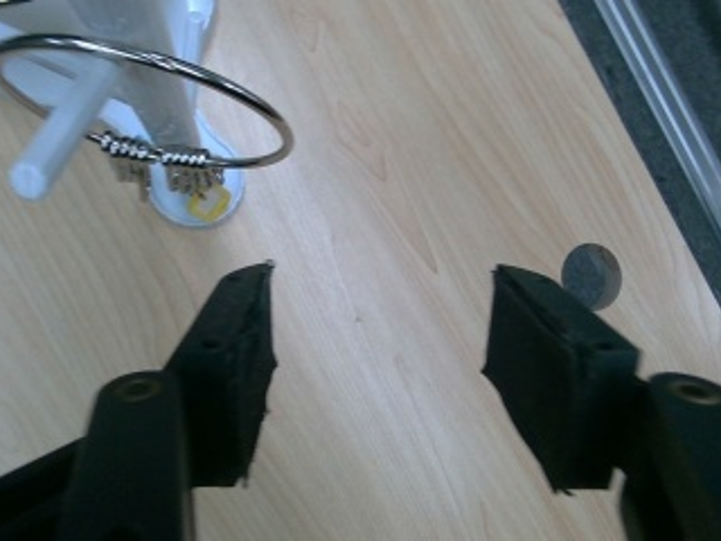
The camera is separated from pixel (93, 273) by 11.3 inches.
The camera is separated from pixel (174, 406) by 2.5 inches.
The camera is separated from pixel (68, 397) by 11.0 inches.
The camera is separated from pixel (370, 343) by 12.7 inches.
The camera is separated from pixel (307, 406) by 12.3 inches.
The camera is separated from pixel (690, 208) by 45.3 inches.
